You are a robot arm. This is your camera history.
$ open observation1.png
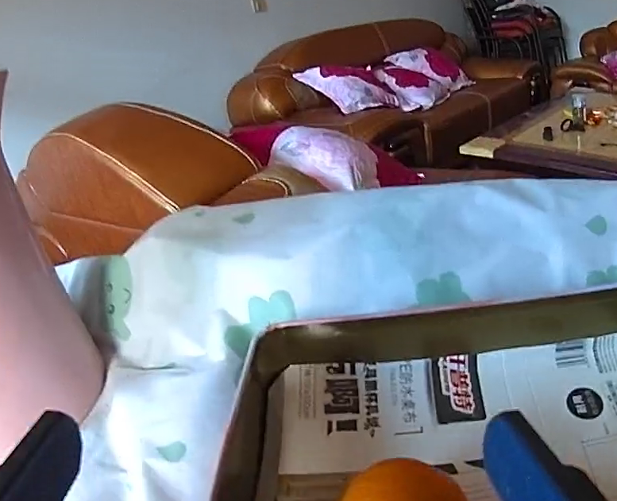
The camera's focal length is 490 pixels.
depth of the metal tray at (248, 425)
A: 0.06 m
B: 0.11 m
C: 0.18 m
C
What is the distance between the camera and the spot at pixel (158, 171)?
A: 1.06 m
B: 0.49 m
A
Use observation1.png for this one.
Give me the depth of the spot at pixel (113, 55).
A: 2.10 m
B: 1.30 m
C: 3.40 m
A
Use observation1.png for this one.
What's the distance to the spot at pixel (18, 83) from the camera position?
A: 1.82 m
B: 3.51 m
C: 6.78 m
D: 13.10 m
A
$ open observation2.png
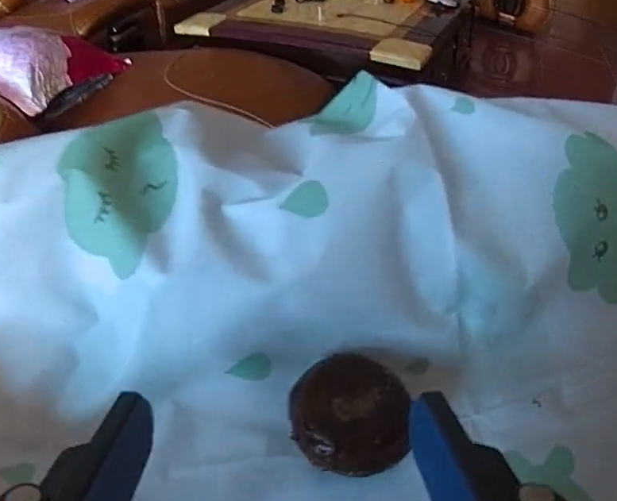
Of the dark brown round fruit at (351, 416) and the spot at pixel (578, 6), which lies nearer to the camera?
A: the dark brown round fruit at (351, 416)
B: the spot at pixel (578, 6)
A
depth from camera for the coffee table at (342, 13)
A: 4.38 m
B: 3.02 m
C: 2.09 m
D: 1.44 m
D
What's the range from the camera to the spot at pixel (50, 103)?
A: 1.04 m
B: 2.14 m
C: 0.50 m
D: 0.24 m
A
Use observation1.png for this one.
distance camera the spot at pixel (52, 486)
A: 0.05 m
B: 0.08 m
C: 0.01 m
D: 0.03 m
B
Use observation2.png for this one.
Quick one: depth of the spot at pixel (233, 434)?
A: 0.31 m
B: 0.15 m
B
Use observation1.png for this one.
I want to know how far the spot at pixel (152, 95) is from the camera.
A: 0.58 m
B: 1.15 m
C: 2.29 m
C
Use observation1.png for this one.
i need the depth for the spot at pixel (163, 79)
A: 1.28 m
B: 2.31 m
B
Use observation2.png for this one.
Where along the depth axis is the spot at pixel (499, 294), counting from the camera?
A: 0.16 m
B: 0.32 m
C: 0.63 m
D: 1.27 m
A
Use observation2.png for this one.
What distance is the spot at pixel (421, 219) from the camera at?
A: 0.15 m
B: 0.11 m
A
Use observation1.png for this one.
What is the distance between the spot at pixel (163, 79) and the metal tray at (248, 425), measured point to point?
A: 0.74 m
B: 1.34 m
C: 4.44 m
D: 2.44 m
D
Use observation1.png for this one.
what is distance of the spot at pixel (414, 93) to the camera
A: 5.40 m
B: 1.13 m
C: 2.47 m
C
